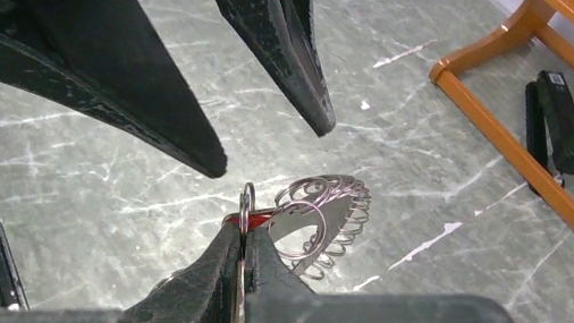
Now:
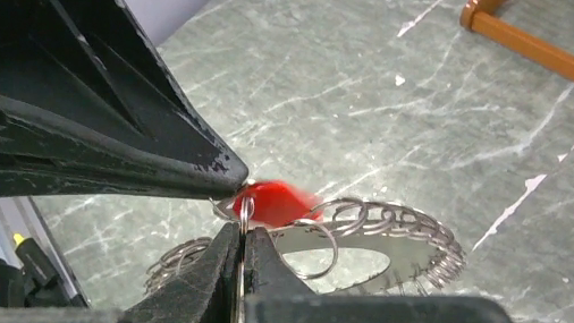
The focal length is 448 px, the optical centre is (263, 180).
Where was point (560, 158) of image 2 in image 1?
[476, 213]
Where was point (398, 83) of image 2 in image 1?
[363, 107]
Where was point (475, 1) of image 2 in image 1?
[448, 61]
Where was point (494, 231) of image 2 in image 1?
[409, 258]
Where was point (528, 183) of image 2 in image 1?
[446, 226]
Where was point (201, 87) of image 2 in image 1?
[179, 48]
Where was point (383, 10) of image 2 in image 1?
[367, 40]
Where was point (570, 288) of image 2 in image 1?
hidden
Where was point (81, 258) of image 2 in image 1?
[3, 176]
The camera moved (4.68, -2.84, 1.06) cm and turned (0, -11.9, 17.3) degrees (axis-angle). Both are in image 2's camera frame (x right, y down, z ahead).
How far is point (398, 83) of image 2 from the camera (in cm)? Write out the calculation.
In image 1: (363, 107)
Lens distortion: small
Corrected for the turn = (363, 107) rotated by (0, 11.9, -17.3) degrees = (436, 59)
Shift in x = 436 - 398 = 38 px
Pixels from centre = 436 - 263 = 173 px
Depth = (focal length · move right - pixels from centre · move ahead) / shift = (448 · 4.68 - 173 · 1.06) / 38 = (2096.64 - 183.38) / 38 = 1913.26 / 38 = 50.3 cm
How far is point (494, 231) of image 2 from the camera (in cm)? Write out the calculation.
In image 1: (409, 258)
Lens distortion: small
Corrected for the turn = (409, 258) rotated by (0, 11.9, -17.3) degrees = (539, 199)
Shift in x = 539 - 494 = 45 px
Pixels from centre = 539 - 263 = 276 px
Depth = (focal length · move right - pixels from centre · move ahead) / shift = (448 · 4.68 - 276 · 1.06) / 45 = (2096.64 - 292.56) / 45 = 1804.08 / 45 = 40.1 cm
